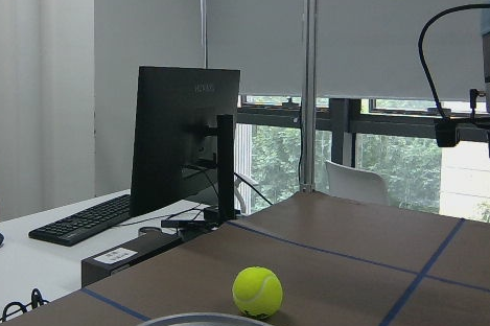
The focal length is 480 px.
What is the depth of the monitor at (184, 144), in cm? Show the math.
Physical size: about 32.3 cm
Opposite edges: (182, 199), (188, 67)
Apparent size = sqrt((188 - 182)^2 + (199 - 67)^2) = 132 px
Depth = focal length * physical size / apparent size = 480 * 32.3 / 132 = 117.5 cm
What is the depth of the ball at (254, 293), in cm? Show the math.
Physical size: about 6.7 cm
Opposite edges: (232, 293), (282, 293)
Apparent size = 282 - 232 = 50 px
Depth = focal length * physical size / apparent size = 480 * 6.7 / 50 = 64.3 cm
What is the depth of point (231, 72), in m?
1.375
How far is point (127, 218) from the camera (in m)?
1.416
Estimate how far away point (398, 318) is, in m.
0.667
